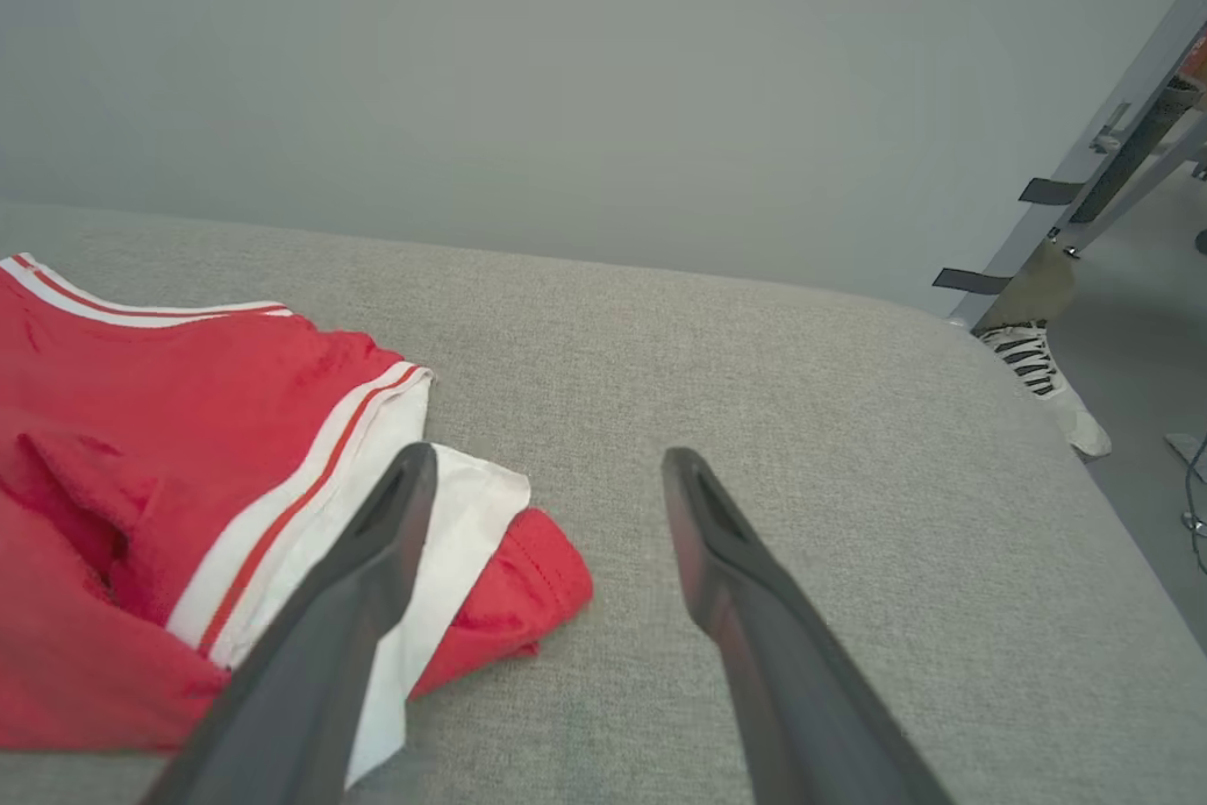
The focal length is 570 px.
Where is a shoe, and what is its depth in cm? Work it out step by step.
Position in the image: (1018, 342)
Endpoints: (1007, 326), (1111, 446)
Size in pixels = sqrt((1111 - 1007)^2 + (446 - 326)^2) = 159 px
Physical size ≈ 17.5 cm
Depth = focal length * physical size / size in pixels = 570 * 17.5 / 159 = 62.7 cm
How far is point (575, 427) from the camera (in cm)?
25.9
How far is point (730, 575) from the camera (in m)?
0.080
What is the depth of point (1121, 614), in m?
0.231
